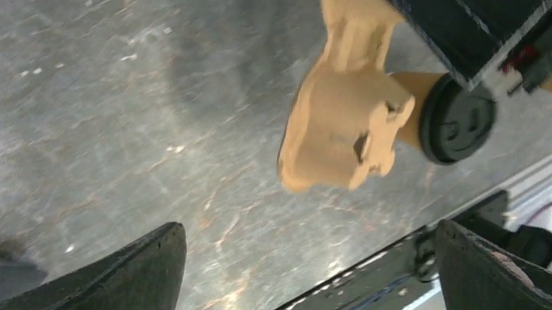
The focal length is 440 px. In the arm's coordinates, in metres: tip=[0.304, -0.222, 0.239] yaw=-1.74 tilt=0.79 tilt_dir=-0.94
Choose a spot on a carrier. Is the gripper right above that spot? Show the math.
Carrier: pixel (340, 126)
Where the gripper would land: (136, 116)
Error right in the image ≈ 0.087 m
Error up in the image ≈ 0.005 m, after correcting for the viewing angle (in raw pixels, the point is below the landing spot)
Image right, in the arm's axes = (cos(yaw), sin(yaw)) = (cos(-1.74), sin(-1.74)) = (-0.168, -0.986)
Image up, in the arm's axes = (-sin(yaw), cos(yaw)) = (0.986, -0.168)
Move = error right · image right + error up · image up = 0.087 · (-0.168, -0.986) + 0.005 · (0.986, -0.168) = (-0.010, -0.087) m
Target = tip + move = (0.304, -0.222) + (-0.010, -0.087) = (0.294, -0.309) m
Distance to move = √((-0.010)² + (-0.087)²) = 0.088 m
Lined up (within 0.02 m)? 0.088 ≥ 0.02, so no
